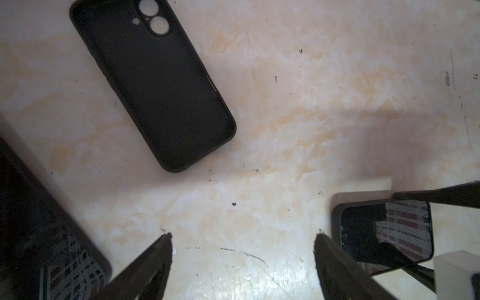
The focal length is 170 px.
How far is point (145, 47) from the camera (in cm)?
14.9
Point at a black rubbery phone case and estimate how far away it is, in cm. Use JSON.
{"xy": [152, 68], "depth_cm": 14.9}
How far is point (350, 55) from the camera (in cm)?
21.5
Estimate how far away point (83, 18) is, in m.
0.137
